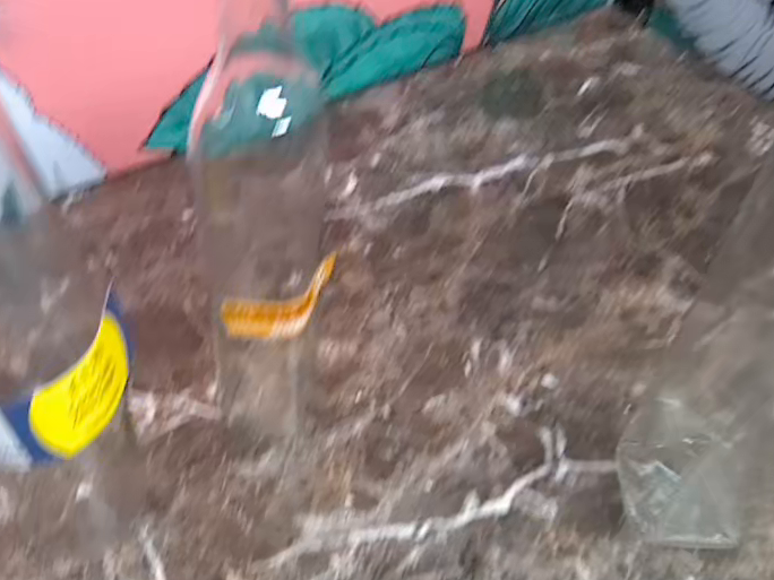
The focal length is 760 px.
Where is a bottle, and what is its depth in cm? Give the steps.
Pixel: (260, 100)
Edges: (186, 153), (325, 145)
Span in pixels = sqrt((325 - 186)**2 + (153 - 145)**2) = 139 px
Actual span ~ 5.9 cm
Distance from the camera = focal length * actual span / span in pixels = 760 * 5.9 / 139 = 32.3 cm
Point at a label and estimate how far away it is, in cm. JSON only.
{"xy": [34, 430], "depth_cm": 31.8}
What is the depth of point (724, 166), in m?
0.598
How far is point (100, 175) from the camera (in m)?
0.642
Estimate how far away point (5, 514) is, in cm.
42.6
